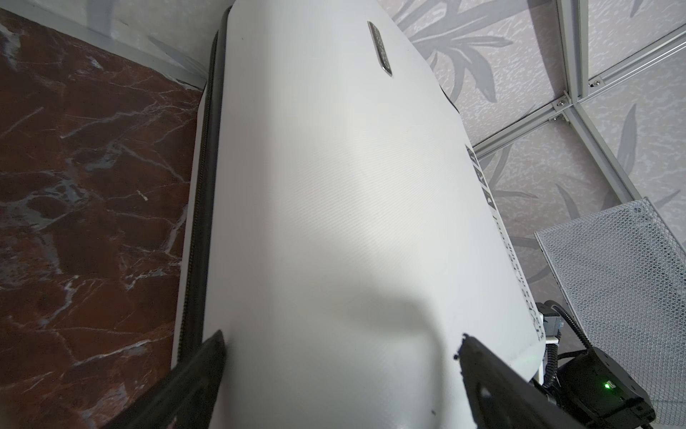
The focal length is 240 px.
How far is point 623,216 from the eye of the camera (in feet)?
1.637

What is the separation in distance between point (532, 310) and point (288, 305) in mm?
229

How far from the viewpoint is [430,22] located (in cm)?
36.6

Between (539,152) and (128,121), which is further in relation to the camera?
(539,152)

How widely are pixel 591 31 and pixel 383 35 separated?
522 mm

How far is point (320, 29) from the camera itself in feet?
0.454

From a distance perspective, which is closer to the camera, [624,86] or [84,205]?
[84,205]

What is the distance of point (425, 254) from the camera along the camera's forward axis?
12.2cm

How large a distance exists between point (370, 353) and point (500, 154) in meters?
0.792

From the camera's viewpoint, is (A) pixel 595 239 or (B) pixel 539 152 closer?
(A) pixel 595 239

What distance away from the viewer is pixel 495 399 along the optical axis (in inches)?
2.87

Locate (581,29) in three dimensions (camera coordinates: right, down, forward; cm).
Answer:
(38.2, -27.5, 38.3)

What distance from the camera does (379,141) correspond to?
0.131m

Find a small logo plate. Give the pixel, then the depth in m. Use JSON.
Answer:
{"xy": [379, 48], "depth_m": 0.182}

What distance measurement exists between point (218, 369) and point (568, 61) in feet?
2.204

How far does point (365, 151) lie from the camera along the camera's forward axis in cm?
11.9

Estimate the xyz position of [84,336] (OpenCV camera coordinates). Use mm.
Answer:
(-191, 85, 178)

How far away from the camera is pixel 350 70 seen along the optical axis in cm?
13.9
